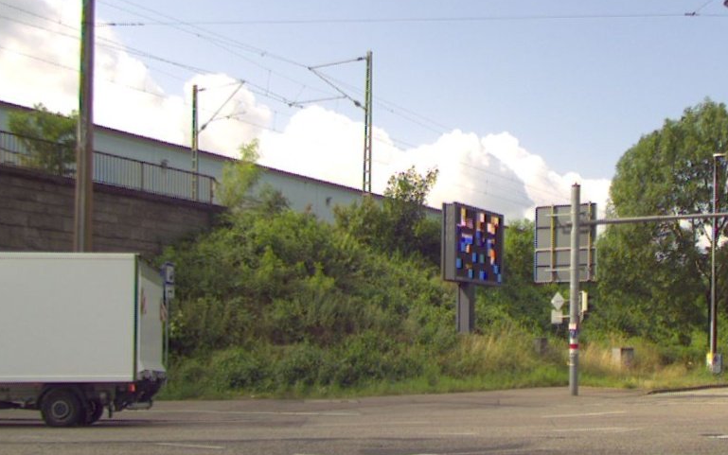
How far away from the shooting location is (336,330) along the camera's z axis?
29983 mm

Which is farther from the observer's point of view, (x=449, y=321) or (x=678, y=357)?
(x=678, y=357)

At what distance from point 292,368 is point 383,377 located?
295 cm

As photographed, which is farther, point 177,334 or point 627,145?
point 627,145

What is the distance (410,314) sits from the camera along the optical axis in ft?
109

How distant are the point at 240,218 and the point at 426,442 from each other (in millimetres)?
22710

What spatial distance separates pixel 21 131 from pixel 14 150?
23.7 inches

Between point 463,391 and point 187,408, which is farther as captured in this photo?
point 463,391

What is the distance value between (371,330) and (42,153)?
37.5 feet

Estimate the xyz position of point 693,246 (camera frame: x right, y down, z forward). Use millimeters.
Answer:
(15196, 825, 42515)

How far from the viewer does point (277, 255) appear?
32.5m

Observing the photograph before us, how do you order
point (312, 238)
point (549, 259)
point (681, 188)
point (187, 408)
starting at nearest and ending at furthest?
point (187, 408), point (549, 259), point (312, 238), point (681, 188)

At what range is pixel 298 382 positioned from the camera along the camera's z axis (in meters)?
26.8

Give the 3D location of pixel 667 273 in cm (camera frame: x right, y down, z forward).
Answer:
(1392, 201, 4209)

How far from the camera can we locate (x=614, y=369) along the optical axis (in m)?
37.2

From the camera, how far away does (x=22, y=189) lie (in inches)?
1139

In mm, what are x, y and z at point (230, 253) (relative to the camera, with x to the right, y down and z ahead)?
(-4349, 872, 31469)

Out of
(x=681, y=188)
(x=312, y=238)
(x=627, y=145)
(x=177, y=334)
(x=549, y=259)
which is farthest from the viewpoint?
(x=627, y=145)

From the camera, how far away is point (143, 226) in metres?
32.6

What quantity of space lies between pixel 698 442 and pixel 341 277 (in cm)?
2266

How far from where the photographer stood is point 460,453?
1112 cm

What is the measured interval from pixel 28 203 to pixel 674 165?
96.7 feet

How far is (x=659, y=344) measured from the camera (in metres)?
49.9
